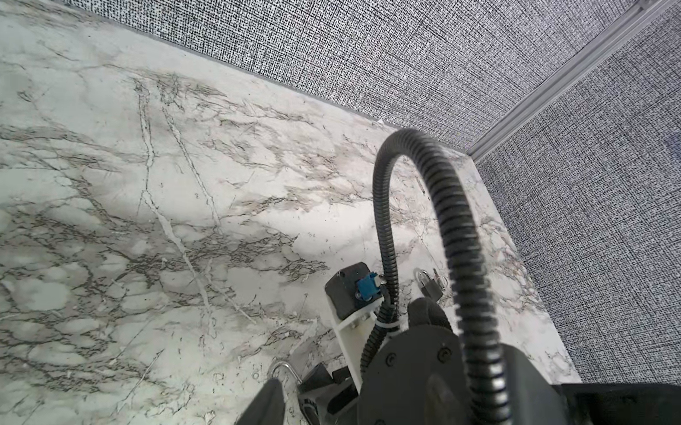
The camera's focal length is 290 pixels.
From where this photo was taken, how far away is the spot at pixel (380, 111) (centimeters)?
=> Approx. 67.4 cm
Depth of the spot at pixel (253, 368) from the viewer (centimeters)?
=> Approx. 27.4 cm
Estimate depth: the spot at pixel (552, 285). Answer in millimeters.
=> Approx. 679 mm
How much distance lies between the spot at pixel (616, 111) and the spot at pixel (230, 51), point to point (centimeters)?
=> Approx. 79.5 cm
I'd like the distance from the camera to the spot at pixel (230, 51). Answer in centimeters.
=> Approx. 49.9 cm
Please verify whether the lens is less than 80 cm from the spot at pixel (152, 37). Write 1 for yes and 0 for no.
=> 1
